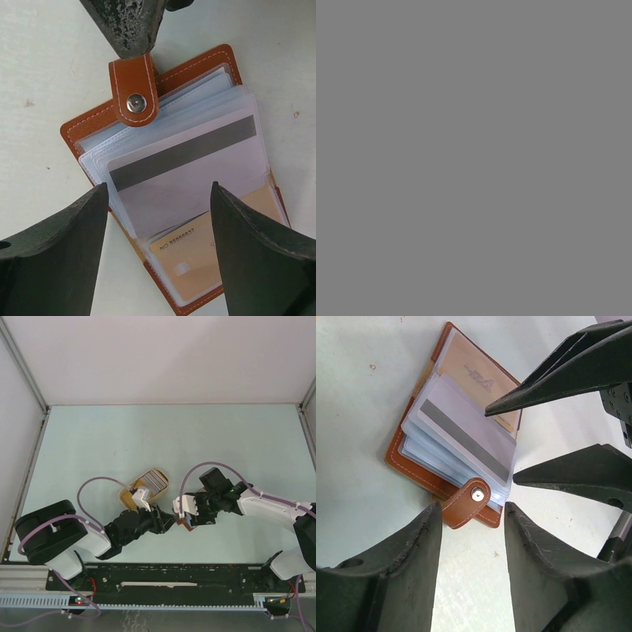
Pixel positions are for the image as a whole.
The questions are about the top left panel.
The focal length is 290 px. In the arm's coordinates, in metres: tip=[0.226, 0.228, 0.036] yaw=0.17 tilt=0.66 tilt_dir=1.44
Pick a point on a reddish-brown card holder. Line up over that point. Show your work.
Reddish-brown card holder: pixel (77, 132)
Spot straight below the gripper: (155, 184)
Error right in the image ≈ -0.040 m
Error up in the image ≈ 0.028 m
Image right, in the arm's axes = (cos(yaw), sin(yaw)) = (cos(0.17), sin(0.17)) = (0.986, 0.169)
Image up, in the arm's axes = (-sin(yaw), cos(yaw)) = (-0.169, 0.986)
Move = error right × image right + error up × image up = -0.040 × (0.986, 0.169) + 0.028 × (-0.169, 0.986) = (-0.044, 0.021) m
New position = tip + move = (0.226, 0.228) + (-0.044, 0.021) = (0.182, 0.249) m
Distance to move = √((-0.044)² + 0.021²) = 0.049 m
Lined up to begin with (within 0.02 m)? 0.049 ≥ 0.02, so no
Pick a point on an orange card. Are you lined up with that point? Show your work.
Orange card: pixel (196, 256)
Spot straight below the gripper: (155, 184)
Error right in the image ≈ 0.029 m
Error up in the image ≈ -0.055 m
Image right, in the arm's axes = (cos(yaw), sin(yaw)) = (cos(0.17), sin(0.17)) = (0.986, 0.169)
Image up, in the arm's axes = (-sin(yaw), cos(yaw)) = (-0.169, 0.986)
Move = error right × image right + error up × image up = 0.029 × (0.986, 0.169) + (-0.055) × (-0.169, 0.986) = (0.038, -0.049) m
New position = tip + move = (0.226, 0.228) + (0.038, -0.049) = (0.264, 0.179) m
Distance to move = √(0.038² + (-0.049)²) = 0.062 m
Lined up (within 0.02 m)? 0.062 ≥ 0.02, so no
